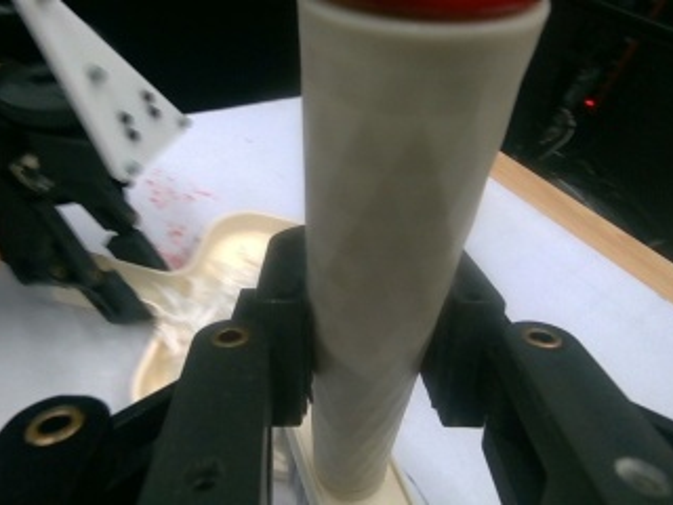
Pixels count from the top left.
The distance from the camera to point (564, 318) is fourteen inches.
For point (615, 203) versus point (120, 205), closer to the camera is point (120, 205).
Straight-line distance, point (564, 318) to point (120, 205): twelve inches.
Of point (116, 434) and point (592, 245), the more distant from the viewpoint is point (592, 245).
